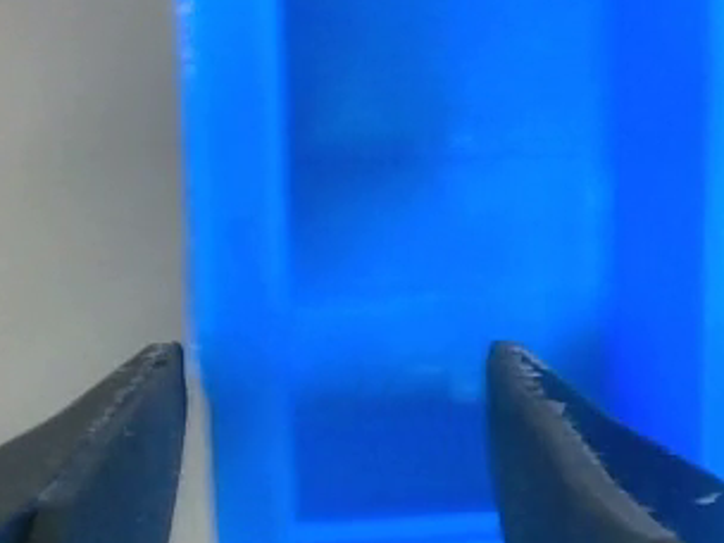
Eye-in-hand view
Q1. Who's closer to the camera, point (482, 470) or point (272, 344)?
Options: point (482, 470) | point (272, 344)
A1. point (272, 344)

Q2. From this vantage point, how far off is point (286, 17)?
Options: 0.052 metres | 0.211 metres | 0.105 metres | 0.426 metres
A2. 0.211 metres

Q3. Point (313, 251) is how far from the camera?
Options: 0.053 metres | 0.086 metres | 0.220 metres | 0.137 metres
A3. 0.220 metres

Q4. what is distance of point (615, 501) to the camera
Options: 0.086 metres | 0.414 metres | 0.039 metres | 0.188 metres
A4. 0.086 metres

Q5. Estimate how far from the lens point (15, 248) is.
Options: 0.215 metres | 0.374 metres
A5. 0.215 metres

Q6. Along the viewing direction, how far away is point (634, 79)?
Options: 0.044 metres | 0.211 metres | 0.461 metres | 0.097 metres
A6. 0.211 metres

